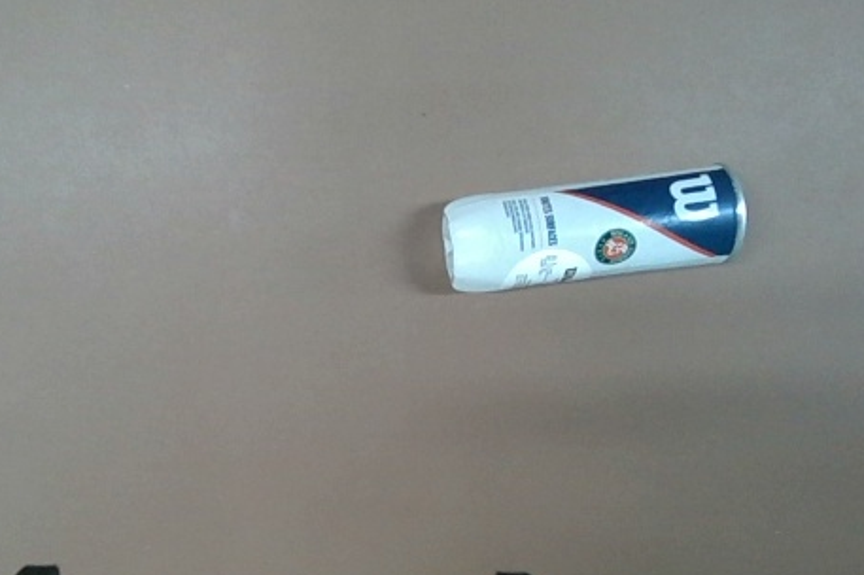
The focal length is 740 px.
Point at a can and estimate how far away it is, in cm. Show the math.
Location: (570, 233)
Edges: (444, 248), (746, 210)
Apparent size = sqrt((746 - 444)^2 + (248 - 210)^2) = 304 px
True size ≈ 21.9 cm
Distance = focal length * true size / apparent size = 740 * 21.9 / 304 = 53.3 cm
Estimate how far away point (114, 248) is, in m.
0.628
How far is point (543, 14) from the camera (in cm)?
57.8
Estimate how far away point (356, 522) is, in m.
0.659
